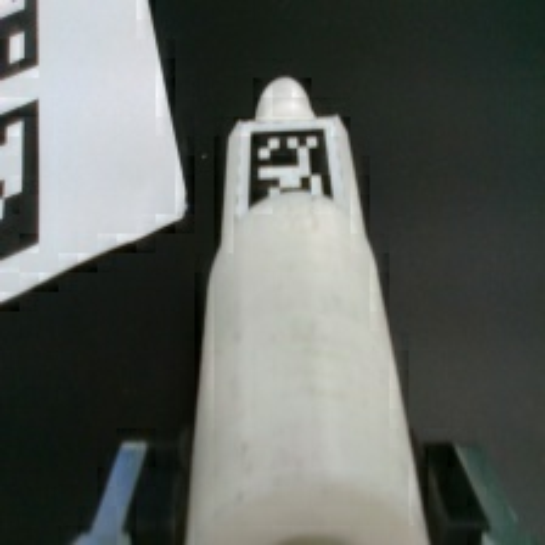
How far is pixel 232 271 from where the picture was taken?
0.076 meters

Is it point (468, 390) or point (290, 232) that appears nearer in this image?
point (290, 232)

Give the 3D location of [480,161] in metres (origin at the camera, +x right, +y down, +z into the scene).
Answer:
(0.075, -0.022, 0.141)

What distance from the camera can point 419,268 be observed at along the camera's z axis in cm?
12.5

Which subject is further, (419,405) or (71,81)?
(71,81)

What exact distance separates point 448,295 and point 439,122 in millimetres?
47

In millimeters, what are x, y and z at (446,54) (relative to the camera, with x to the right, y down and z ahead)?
(72, -51, 164)

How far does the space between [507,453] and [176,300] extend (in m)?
0.097

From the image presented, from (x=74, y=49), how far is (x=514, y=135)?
0.591 ft

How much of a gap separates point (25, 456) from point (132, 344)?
0.031 m

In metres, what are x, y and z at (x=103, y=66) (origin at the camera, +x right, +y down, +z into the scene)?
(-0.073, -0.048, 0.162)

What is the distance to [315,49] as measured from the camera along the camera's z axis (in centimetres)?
16.7

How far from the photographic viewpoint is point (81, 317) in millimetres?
119

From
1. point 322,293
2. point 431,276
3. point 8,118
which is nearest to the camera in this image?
point 322,293

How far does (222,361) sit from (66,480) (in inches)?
2.38

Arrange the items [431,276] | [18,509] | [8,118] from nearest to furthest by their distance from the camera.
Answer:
[18,509] → [431,276] → [8,118]

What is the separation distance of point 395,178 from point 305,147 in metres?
0.070

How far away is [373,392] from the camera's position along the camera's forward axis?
0.061 m

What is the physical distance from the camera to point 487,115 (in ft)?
0.494

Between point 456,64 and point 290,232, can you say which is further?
point 456,64

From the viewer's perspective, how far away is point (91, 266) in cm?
12.5

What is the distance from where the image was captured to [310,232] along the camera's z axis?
2.91 inches

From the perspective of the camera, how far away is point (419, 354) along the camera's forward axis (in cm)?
11.3
